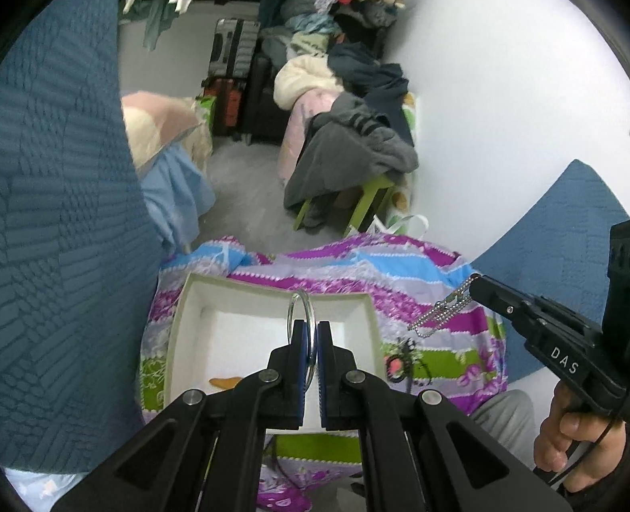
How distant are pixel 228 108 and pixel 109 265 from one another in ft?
4.96

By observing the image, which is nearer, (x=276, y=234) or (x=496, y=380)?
(x=496, y=380)

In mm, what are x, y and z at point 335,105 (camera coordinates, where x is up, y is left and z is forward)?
(553, -79, 786)

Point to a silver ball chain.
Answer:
(440,314)

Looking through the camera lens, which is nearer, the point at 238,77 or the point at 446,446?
the point at 446,446

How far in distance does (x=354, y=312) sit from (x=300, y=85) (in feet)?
3.53

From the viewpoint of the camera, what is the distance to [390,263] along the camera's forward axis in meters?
0.54

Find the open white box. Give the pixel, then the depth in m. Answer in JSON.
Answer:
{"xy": [178, 338], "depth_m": 0.244}

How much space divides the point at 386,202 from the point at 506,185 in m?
0.55

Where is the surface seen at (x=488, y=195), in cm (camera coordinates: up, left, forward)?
(18.6, -52.7, 59.7)

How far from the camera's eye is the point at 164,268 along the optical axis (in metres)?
0.35

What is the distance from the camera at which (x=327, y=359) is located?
0.09 metres

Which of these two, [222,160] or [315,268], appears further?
[222,160]

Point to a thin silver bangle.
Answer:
(300, 314)

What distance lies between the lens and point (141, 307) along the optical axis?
0.913 feet

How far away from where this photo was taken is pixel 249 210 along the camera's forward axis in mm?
1127

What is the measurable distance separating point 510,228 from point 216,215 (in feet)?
3.64

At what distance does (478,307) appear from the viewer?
1.629ft

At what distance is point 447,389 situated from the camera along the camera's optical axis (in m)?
0.39

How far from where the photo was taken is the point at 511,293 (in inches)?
5.18
